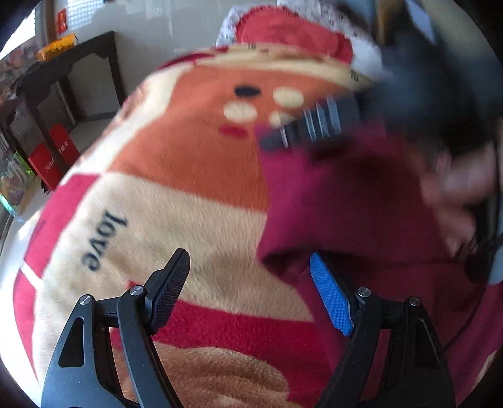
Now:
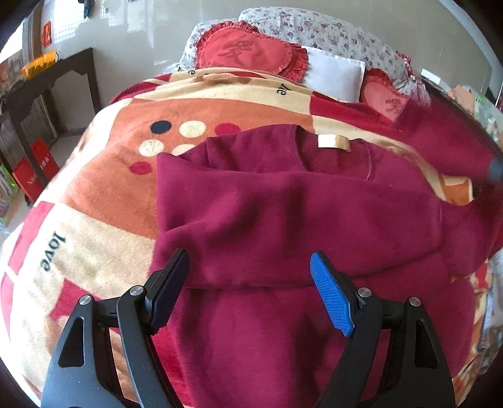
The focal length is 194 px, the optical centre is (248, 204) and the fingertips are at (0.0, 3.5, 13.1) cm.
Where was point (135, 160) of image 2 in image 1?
[223, 122]
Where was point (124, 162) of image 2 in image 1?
[208, 123]
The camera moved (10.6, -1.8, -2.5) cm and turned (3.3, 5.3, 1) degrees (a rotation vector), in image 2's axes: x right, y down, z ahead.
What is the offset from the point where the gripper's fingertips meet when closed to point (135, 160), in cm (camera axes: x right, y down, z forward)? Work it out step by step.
Match in image 1: (223, 122)
Lens distortion: too large to triangulate
Estimated depth ≈ 22.7 cm
Right of the camera ≈ -15.5 cm
Down from the camera ≈ -6.1 cm
From the fingertips = (right, down, depth) - fingertips = (-15.5, -6.1, 22.7) - (0.0, 3.5, 13.1) = (-15.5, -9.6, 9.6) cm
Between the fingers? no
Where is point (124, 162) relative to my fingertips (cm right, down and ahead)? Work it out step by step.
Match in image 1: (208, 123)
Lens distortion: too large to triangulate
Estimated depth ≈ 22.1 cm
Right of the camera ≈ -17.1 cm
Down from the camera ≈ -5.8 cm
From the fingertips = (right, down, depth) - fingertips = (-17.1, -5.8, 22.1) - (0.0, 3.5, 13.1) = (-17.1, -9.3, 9.0) cm
Between the fingers? no
